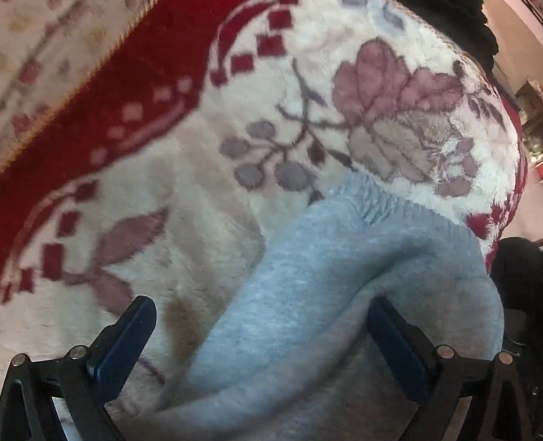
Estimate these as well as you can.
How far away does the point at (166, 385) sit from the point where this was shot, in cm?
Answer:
about 10.0 cm
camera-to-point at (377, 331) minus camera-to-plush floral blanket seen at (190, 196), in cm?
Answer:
about -6.4 cm
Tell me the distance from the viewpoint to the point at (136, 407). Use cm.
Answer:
about 9.0 cm
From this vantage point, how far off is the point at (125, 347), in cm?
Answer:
about 7.1 cm
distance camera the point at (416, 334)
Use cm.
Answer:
about 7.4 cm
